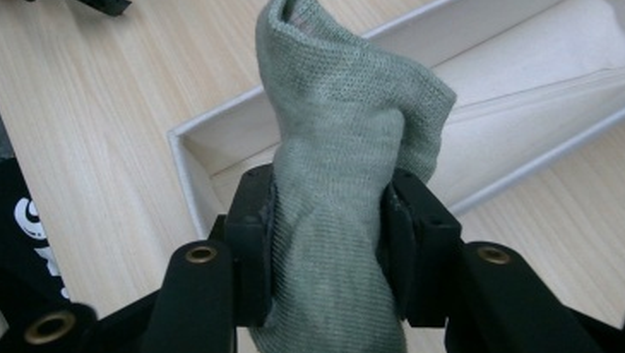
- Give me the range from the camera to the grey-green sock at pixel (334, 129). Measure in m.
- Its depth is about 0.087 meters.
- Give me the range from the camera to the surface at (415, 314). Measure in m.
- Its depth is about 0.080 meters.
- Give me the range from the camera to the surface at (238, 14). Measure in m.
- Its depth is about 0.318 meters.
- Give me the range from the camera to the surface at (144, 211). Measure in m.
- Its depth is about 0.273 meters.
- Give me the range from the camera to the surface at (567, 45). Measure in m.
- Its depth is about 0.323 meters.
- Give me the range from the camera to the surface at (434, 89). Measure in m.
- Its depth is about 0.094 meters.
